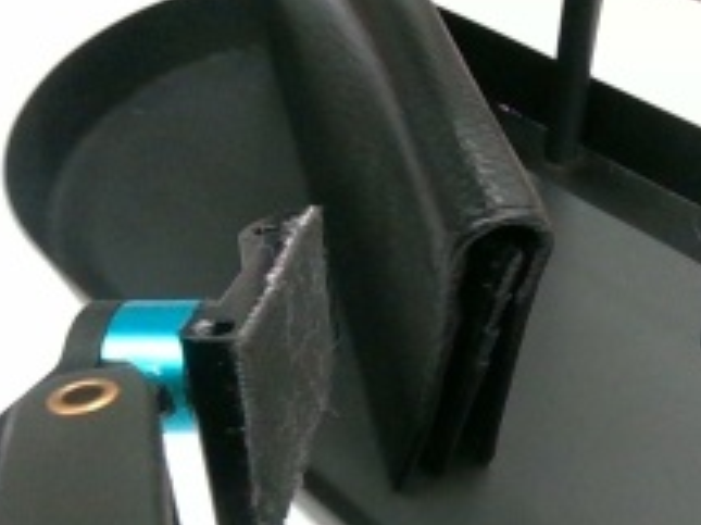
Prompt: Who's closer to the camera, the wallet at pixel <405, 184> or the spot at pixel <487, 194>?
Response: the spot at pixel <487, 194>

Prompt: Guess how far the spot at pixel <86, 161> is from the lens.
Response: approx. 268mm

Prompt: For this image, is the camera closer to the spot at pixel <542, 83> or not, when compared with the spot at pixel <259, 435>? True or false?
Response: false

